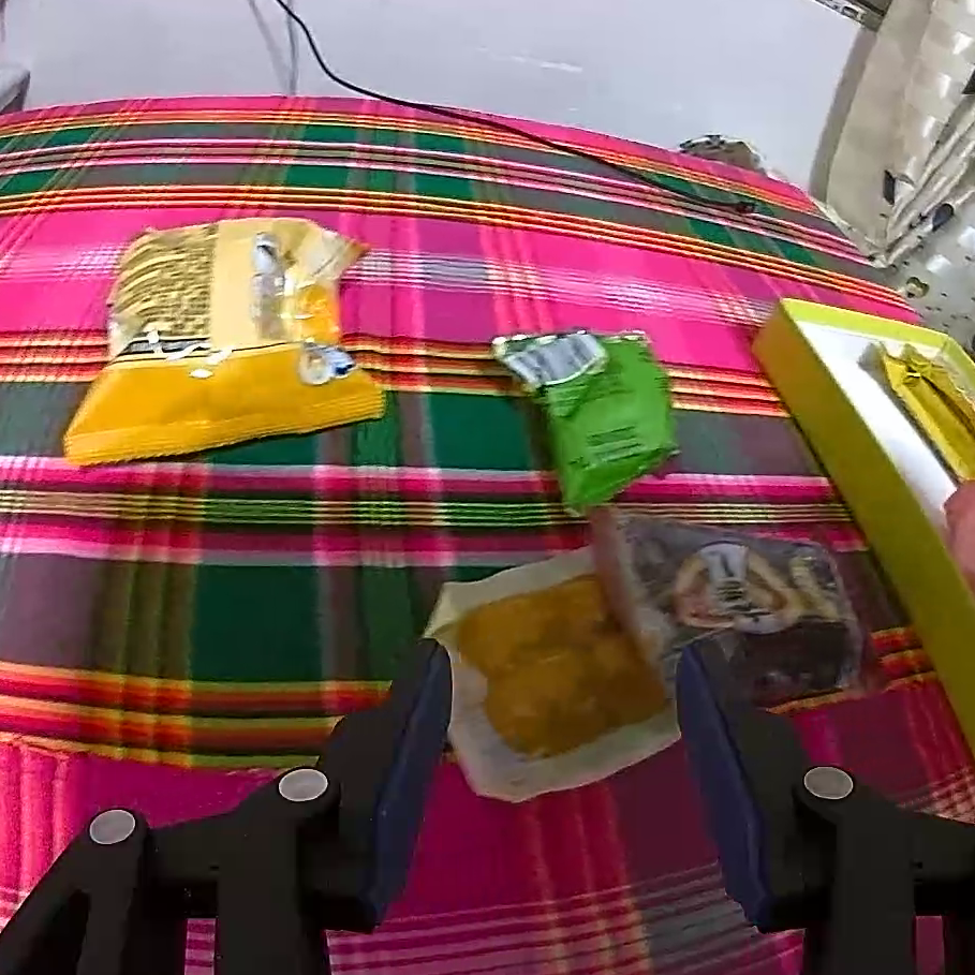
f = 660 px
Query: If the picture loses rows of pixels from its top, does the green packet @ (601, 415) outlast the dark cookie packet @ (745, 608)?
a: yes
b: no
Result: b: no
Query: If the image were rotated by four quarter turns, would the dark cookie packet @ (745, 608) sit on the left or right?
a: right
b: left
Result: a: right
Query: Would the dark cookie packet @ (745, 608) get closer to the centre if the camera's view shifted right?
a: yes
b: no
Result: a: yes
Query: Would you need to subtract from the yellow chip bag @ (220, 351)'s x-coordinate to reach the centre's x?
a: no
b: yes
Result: a: no
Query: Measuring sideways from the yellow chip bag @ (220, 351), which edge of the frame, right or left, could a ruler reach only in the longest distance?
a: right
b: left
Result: a: right
